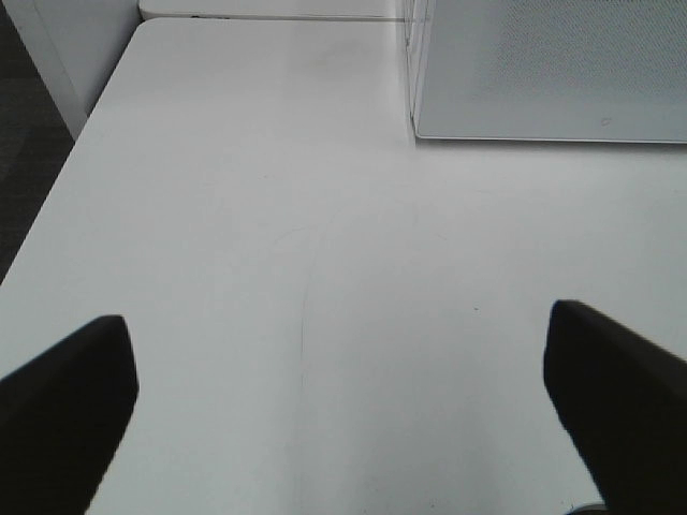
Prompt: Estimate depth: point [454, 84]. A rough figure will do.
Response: about 48 cm

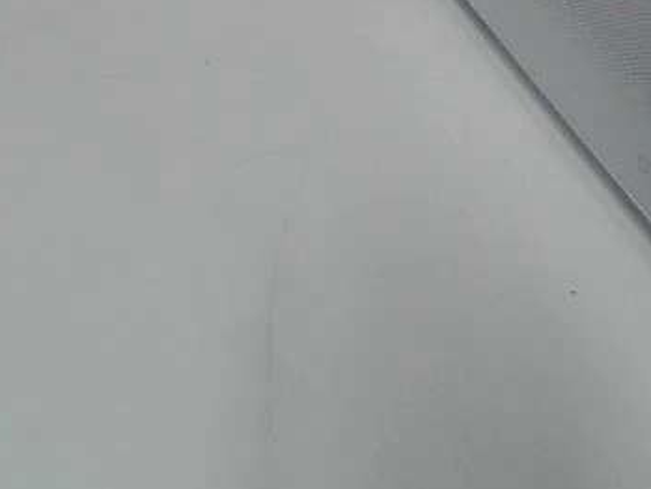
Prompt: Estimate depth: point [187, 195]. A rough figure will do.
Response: about 46 cm

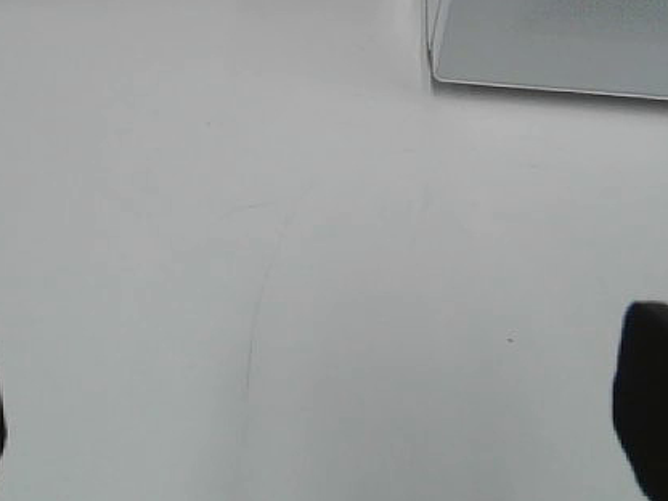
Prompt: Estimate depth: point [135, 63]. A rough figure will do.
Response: about 55 cm

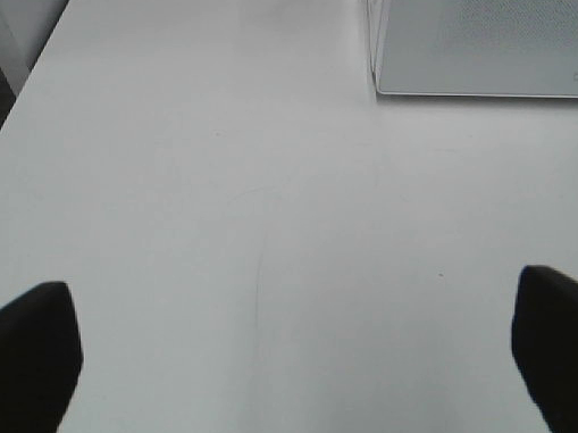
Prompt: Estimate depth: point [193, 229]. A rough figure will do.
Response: about 46 cm

